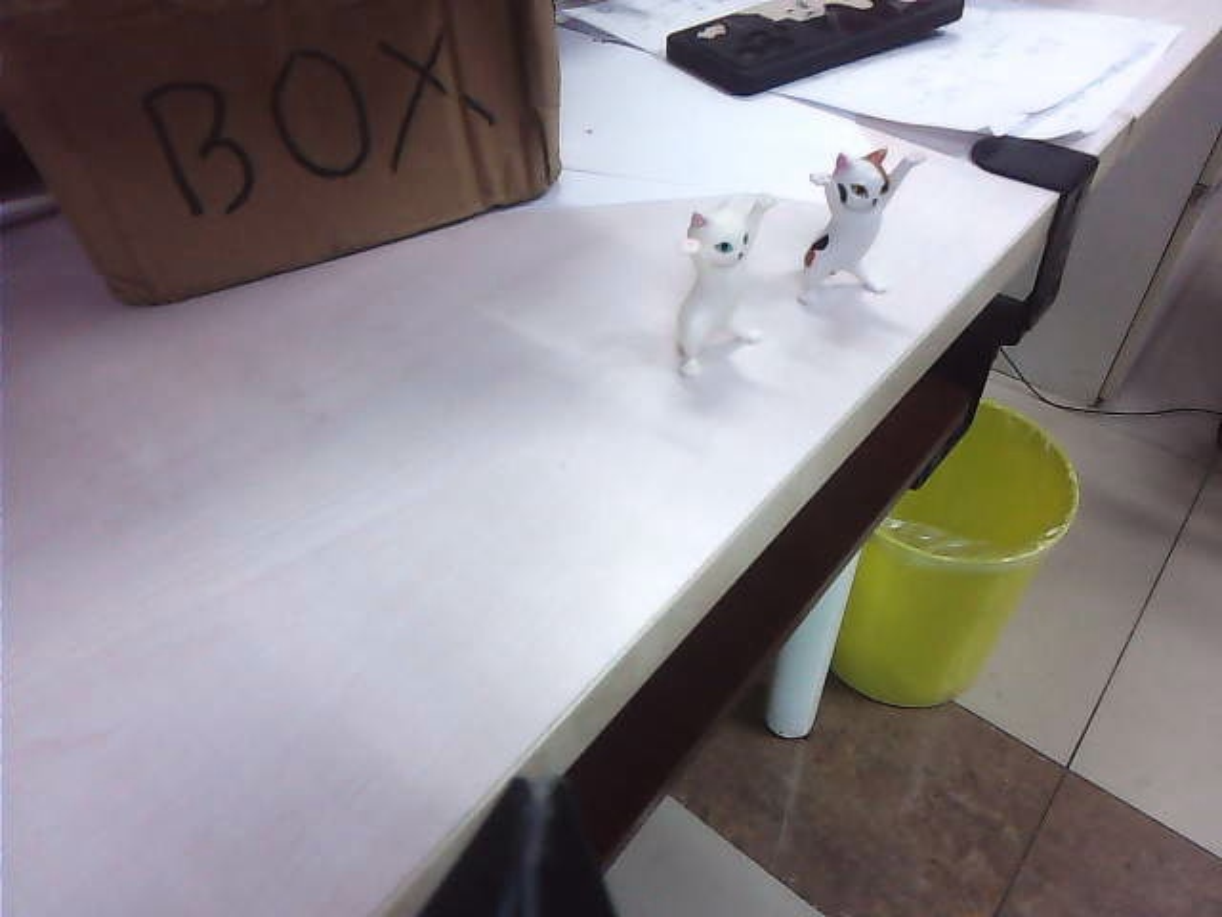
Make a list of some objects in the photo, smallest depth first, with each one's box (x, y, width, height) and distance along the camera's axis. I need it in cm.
- white cat figurine: [676, 195, 101, 181], 27.0 cm
- white cat figurine: [798, 149, 126, 157], 29.7 cm
- brown cardboard box: [0, 0, 559, 304], 30.8 cm
- black clamp: [913, 136, 185, 351], 39.2 cm
- white paper sheet: [1012, 23, 170, 116], 42.8 cm
- white paper sheet: [559, 31, 314, 170], 45.5 cm
- black remote control: [666, 0, 298, 96], 47.9 cm
- white paper sheet: [779, 0, 378, 134], 48.2 cm
- yellow trash can: [832, 401, 247, 306], 81.1 cm
- white cylindrical tube: [766, 554, 93, 183], 83.8 cm

